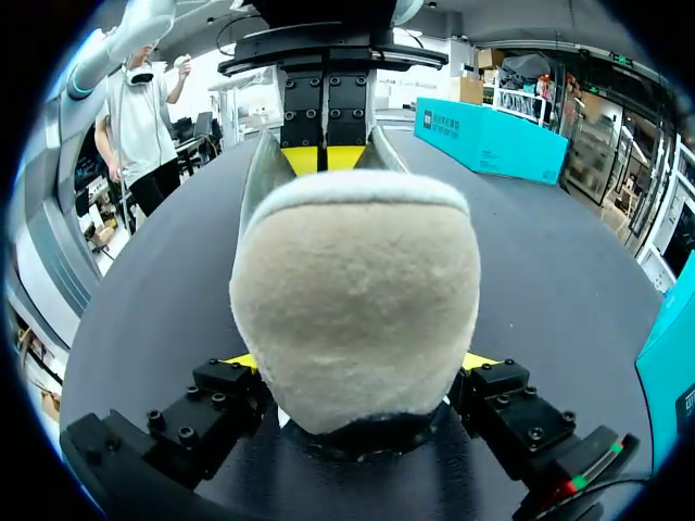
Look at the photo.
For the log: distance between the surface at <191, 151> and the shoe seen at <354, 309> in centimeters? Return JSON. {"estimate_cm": 203.8}
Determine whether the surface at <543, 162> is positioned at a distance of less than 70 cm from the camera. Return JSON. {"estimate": true}
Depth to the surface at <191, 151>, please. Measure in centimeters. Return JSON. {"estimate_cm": 125.4}
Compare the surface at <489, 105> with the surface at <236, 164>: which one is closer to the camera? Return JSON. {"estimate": "surface at <236, 164>"}
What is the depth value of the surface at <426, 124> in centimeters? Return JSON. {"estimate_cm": 54.5}
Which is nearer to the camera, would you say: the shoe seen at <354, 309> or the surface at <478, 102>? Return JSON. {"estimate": "shoe seen at <354, 309>"}
